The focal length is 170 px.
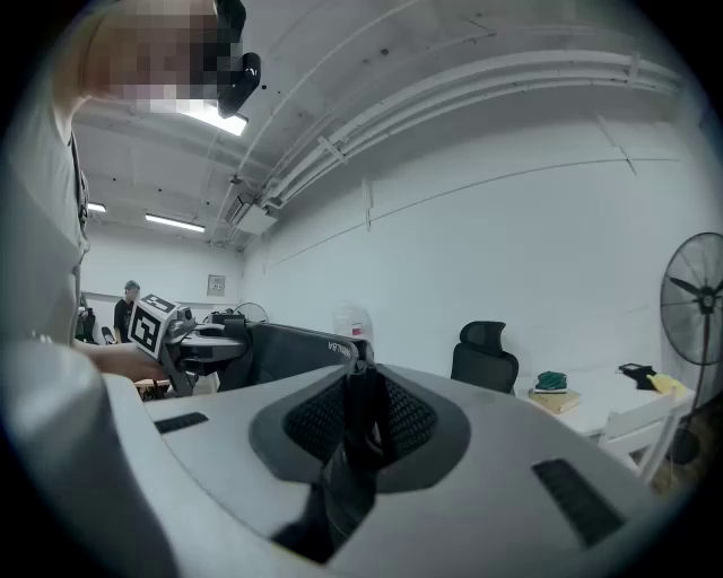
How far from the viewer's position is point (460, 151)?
1154 mm

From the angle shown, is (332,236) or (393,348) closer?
(393,348)

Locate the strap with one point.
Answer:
(359, 417)

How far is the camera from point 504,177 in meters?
0.939

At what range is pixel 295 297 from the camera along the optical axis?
8.048 feet

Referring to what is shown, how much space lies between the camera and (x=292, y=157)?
1813mm

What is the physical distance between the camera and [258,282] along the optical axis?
3.520 m

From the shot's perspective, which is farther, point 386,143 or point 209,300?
point 209,300

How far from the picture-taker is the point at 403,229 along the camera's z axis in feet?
4.766

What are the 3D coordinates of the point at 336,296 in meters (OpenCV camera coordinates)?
(-0.310, 0.140, 1.908)

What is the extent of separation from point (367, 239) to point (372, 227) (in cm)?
13.5

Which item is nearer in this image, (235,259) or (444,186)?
(444,186)

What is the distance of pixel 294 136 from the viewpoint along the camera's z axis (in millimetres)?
1730

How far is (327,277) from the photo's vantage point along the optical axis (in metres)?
2.029

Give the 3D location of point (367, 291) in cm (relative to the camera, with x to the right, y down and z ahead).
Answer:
(4.2, 7.6, 164.1)

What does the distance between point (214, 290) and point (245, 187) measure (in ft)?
10.298

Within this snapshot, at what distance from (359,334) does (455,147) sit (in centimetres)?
191.3

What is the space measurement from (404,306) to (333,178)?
6.619 ft
